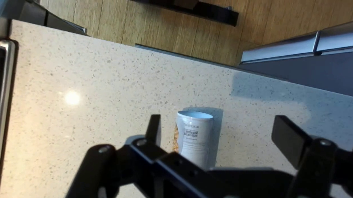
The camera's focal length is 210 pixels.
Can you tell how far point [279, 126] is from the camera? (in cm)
Point [279, 126] sits about 15 centimetres away.
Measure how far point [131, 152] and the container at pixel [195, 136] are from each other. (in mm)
Around 196 millimetres.
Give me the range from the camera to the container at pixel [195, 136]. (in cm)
I'd say 30 centimetres.
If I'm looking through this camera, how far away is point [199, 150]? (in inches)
It's roughly 12 inches from the lens.
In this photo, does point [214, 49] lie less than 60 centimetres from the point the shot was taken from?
Nope
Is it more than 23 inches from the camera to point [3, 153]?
Nope
